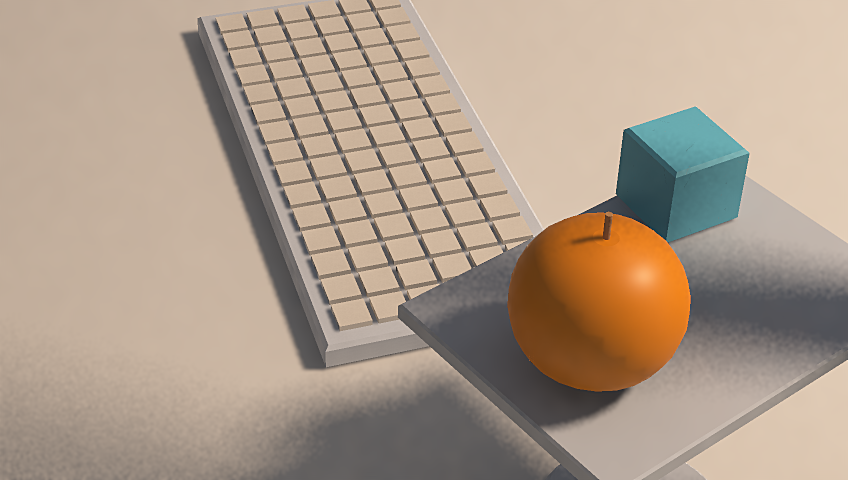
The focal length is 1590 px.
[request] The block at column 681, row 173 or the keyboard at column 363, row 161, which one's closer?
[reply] block
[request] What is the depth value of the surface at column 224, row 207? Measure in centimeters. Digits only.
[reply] 84.0
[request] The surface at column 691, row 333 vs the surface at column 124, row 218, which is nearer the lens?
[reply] surface at column 691, row 333
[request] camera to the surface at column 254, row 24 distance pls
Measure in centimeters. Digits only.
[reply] 94.7
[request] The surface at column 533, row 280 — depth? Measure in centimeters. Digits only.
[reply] 53.4
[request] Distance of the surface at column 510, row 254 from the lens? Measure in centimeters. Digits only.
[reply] 61.6
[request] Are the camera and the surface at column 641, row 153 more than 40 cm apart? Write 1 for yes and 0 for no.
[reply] 1
